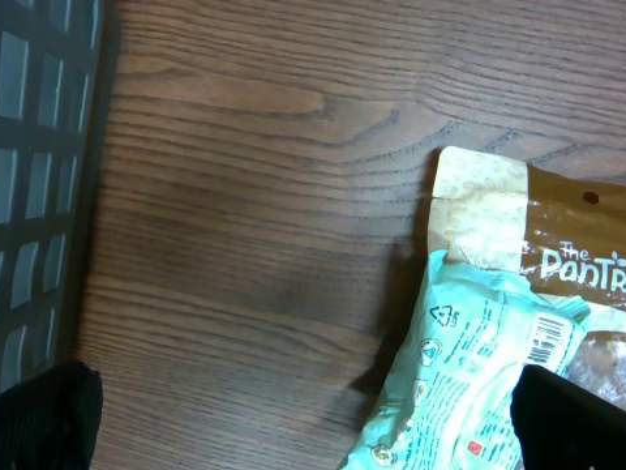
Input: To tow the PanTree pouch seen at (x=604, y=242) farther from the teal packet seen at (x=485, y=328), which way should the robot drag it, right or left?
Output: right
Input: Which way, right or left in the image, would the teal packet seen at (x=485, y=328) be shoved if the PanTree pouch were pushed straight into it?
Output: left
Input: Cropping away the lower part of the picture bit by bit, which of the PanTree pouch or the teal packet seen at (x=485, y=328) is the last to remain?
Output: the PanTree pouch
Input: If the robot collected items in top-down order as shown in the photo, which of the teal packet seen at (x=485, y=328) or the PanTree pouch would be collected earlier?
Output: the PanTree pouch
